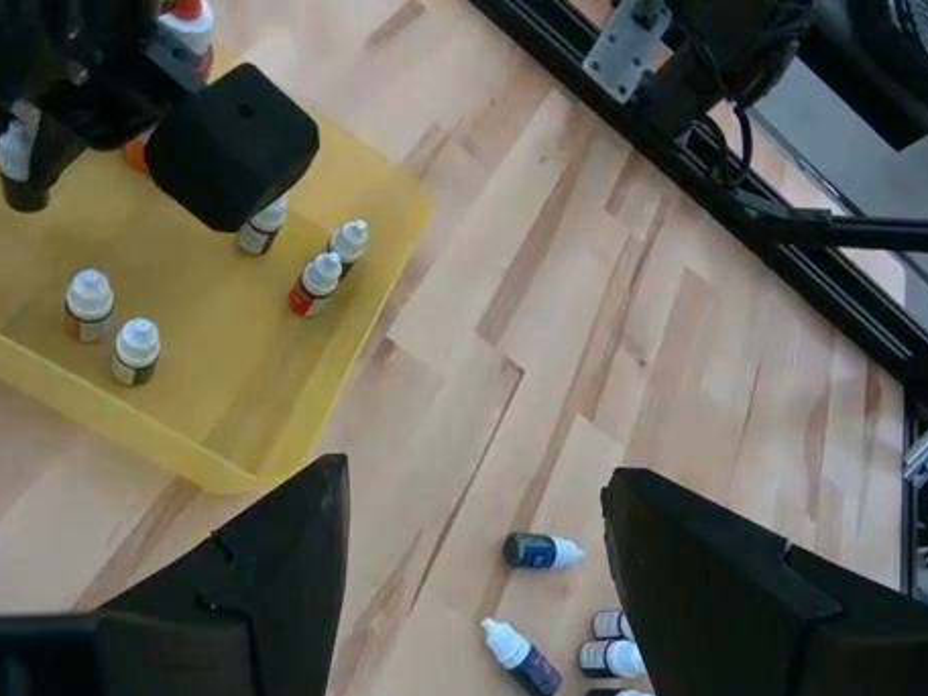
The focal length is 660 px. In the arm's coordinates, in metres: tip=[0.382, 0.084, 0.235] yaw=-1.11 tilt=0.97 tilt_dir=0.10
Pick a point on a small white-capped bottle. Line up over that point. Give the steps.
Small white-capped bottle: at (349, 241)
Going straight down, the gripper lands at: (211, 653)
Gap right in the image: about 0.028 m
Gap up in the image: about 0.197 m
Image right, in the arm's axes = (cos(yaw), sin(yaw)) = (cos(-1.11), sin(-1.11)) = (0.445, -0.896)
Image up, in the arm's axes = (-sin(yaw), cos(yaw)) = (0.896, 0.445)
Move = gap right * image right + gap up * image up = 0.028 * (0.445, -0.896) + 0.197 * (0.896, 0.445) = (0.189, 0.063) m
Target = tip + move = (0.382, 0.084) + (0.189, 0.063) = (0.571, 0.147) m
Distance to move = sqrt(0.189^2 + 0.063^2) = 0.199 m
Lined up before moving (within 0.02 m)? 0.199 >= 0.02, so no
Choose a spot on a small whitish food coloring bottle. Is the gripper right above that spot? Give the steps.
Small whitish food coloring bottle: at (86, 304)
Going straight down, the gripper lands at: (211, 653)
Gap right in the image: about -0.083 m
Gap up in the image: about 0.126 m
Image right, in the arm's axes = (cos(yaw), sin(yaw)) = (cos(-1.11), sin(-1.11)) = (0.445, -0.896)
Image up, in the arm's axes = (-sin(yaw), cos(yaw)) = (0.896, 0.445)
Move = gap right * image right + gap up * image up = -0.083 * (0.445, -0.896) + 0.126 * (0.896, 0.445) = (0.076, 0.130) m
Target = tip + move = (0.382, 0.084) + (0.076, 0.130) = (0.458, 0.214) m
Distance to move = sqrt(0.076^2 + 0.130^2) = 0.151 m
Lined up (within 0.02 m)? 0.151 >= 0.02, so no
